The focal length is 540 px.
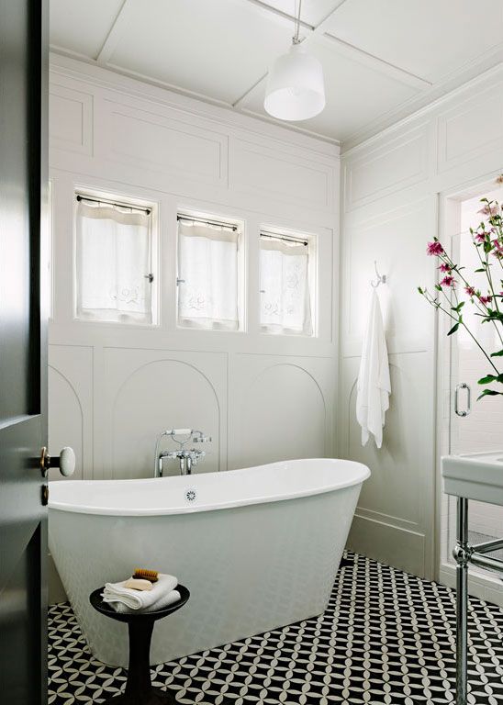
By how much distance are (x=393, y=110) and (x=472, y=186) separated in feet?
2.77

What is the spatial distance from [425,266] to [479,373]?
0.89m

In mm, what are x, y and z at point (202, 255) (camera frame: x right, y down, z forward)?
(-322, -635, 3570)

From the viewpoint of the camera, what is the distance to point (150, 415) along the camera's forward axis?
129 inches

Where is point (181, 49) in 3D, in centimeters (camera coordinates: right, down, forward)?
(-38, -165, 297)

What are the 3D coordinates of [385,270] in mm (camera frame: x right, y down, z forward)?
(911, -556, 3689)

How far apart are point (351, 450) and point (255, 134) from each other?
90.6 inches

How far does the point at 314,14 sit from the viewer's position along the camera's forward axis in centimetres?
265

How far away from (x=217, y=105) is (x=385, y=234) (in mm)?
1401

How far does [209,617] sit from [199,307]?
1860 millimetres

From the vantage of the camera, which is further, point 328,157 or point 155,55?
point 328,157

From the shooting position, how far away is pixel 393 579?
10.8 feet

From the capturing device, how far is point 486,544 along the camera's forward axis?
163cm

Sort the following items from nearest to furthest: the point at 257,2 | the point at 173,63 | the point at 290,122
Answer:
the point at 257,2 < the point at 173,63 < the point at 290,122

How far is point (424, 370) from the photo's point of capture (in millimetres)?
3350

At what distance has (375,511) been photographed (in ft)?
12.1

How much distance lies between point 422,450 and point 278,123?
94.0 inches

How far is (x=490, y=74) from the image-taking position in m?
2.98

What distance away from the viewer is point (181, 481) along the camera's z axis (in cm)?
305

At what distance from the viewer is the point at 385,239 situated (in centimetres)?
370

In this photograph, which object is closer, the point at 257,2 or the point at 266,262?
the point at 257,2

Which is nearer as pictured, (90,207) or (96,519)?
(96,519)

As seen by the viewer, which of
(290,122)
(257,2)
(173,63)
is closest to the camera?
(257,2)
